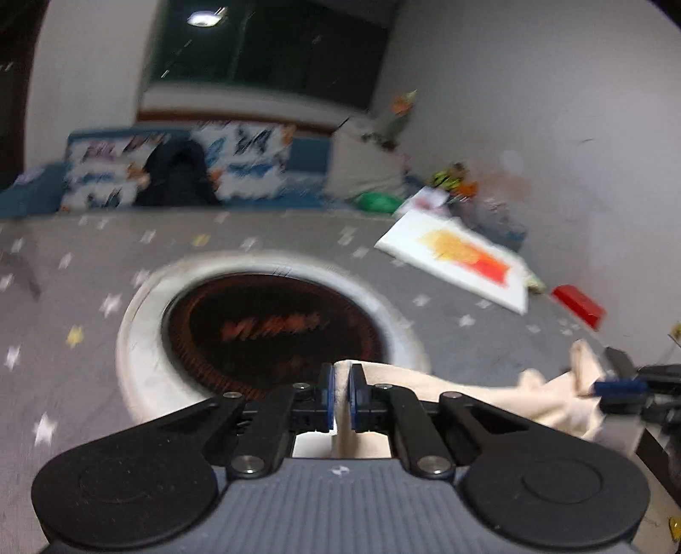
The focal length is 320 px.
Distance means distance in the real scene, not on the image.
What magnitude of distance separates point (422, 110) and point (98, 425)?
255.1cm

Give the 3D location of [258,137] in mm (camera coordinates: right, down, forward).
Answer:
(-456, -868, 1556)

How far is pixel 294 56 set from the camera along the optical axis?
2.087 m

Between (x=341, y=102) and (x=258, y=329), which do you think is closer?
(x=258, y=329)

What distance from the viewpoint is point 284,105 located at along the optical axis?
2.141 meters

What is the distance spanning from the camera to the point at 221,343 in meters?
0.241

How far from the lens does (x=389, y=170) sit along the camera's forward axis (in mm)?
1995

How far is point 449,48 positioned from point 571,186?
137.4 cm

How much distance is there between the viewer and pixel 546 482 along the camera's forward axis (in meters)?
0.044

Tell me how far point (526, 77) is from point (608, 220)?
979 mm

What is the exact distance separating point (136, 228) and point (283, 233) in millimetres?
206

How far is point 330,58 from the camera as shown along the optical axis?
2.225m

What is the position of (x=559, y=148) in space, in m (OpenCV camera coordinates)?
(1.195, -0.799, 1.289)

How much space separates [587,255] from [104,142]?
250.6 centimetres

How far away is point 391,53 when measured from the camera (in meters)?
2.180

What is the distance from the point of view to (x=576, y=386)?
27.6cm

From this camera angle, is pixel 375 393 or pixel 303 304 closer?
pixel 375 393

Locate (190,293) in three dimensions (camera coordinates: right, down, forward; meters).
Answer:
(-0.144, -0.001, 0.280)

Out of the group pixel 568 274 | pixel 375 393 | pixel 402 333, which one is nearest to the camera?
pixel 375 393

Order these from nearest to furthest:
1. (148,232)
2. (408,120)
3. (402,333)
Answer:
(402,333), (148,232), (408,120)

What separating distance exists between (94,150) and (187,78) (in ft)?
3.925

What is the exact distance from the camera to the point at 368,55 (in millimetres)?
2338

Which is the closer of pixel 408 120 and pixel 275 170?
pixel 275 170
